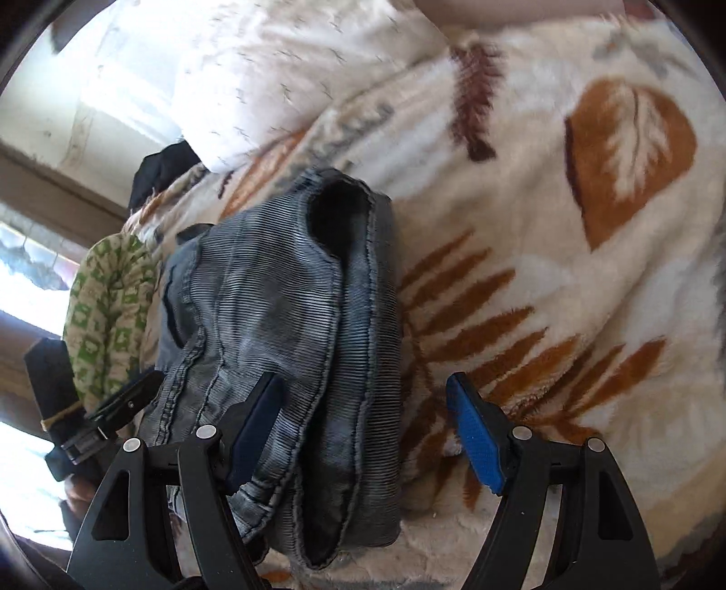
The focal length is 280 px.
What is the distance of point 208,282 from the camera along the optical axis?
5.49 inches

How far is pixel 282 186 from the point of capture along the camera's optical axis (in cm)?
24.9

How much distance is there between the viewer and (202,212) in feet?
1.244

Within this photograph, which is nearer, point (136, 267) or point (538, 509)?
point (538, 509)

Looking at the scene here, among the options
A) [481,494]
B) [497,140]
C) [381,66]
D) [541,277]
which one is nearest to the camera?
[481,494]

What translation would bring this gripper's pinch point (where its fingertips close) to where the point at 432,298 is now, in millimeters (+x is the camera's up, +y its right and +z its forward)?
(39, 34, 4)

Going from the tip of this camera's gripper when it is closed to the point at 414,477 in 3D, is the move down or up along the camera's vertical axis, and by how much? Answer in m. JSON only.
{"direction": "down", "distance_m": 0.040}

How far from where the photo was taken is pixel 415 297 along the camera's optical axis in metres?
0.139

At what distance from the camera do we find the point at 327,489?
90 millimetres

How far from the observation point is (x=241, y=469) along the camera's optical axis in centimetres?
6.7

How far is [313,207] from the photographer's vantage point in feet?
0.362

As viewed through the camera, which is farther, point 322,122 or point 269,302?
point 322,122

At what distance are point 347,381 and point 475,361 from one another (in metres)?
0.056

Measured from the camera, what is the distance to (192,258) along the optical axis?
152 mm

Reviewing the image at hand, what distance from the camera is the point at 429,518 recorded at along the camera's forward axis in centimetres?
9.2

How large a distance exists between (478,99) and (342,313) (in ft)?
0.618

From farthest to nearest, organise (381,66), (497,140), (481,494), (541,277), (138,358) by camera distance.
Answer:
1. (138,358)
2. (381,66)
3. (497,140)
4. (541,277)
5. (481,494)

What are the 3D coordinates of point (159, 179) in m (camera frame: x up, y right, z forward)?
(0.259, -0.426, 0.434)

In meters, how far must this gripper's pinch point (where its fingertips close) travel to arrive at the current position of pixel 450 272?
0.067

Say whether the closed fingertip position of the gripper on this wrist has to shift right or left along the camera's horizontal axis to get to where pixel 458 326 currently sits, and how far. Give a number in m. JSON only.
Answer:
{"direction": "right", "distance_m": 0.043}

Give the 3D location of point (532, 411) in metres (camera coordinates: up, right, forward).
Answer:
(-0.042, 0.066, 0.087)

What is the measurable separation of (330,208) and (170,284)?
0.136m

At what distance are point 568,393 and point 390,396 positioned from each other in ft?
0.235

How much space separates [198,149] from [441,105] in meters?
0.360

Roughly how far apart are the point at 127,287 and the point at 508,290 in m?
0.554

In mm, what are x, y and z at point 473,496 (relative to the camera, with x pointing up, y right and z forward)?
(-78, 46, 86)

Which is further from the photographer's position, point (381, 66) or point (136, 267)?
point (136, 267)
